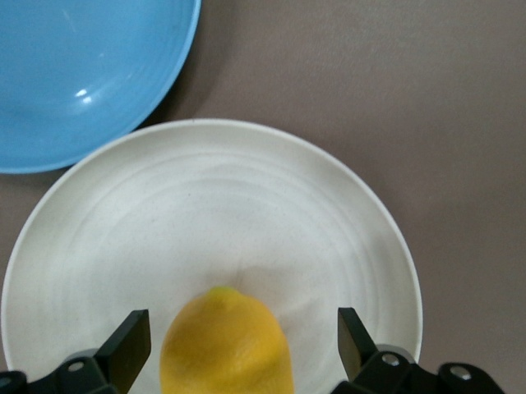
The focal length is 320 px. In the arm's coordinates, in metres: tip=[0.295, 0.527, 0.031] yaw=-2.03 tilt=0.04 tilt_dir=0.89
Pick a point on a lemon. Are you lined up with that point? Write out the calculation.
Lemon: at (225, 345)
Where the gripper would land: (244, 313)
Error right in the image ≈ -0.007 m
Error up in the image ≈ -0.004 m
Image right, in the arm's axes = (cos(yaw), sin(yaw)) = (cos(-2.03), sin(-2.03)) = (-0.443, -0.896)
Image up, in the arm's axes = (-sin(yaw), cos(yaw)) = (0.896, -0.443)
Move = error right × image right + error up × image up = -0.007 × (-0.443, -0.896) + (-0.004) × (0.896, -0.443) = (0.000, 0.008) m
Target = tip + move = (0.295, 0.527) + (0.000, 0.008) = (0.295, 0.535) m
Distance to move = √(0.000² + 0.008²) = 0.008 m
Lined up (within 0.02 m)? 0.008 < 0.02, so yes
